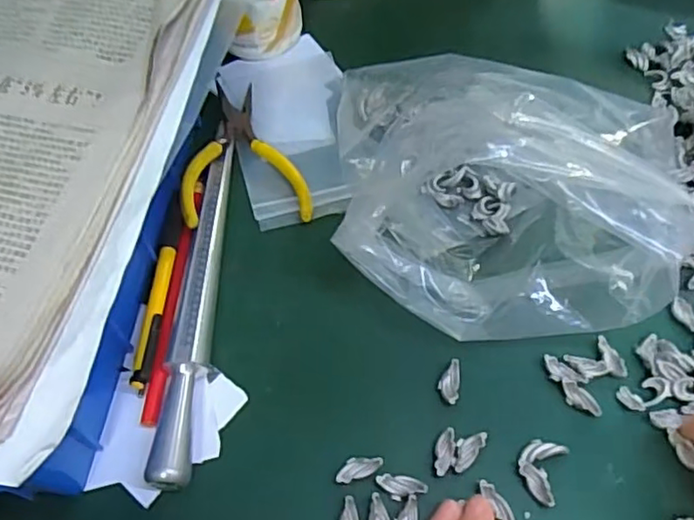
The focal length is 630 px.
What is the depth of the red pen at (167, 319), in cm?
35.7
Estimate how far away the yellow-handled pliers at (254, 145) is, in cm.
39.9
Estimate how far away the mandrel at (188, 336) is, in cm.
35.3
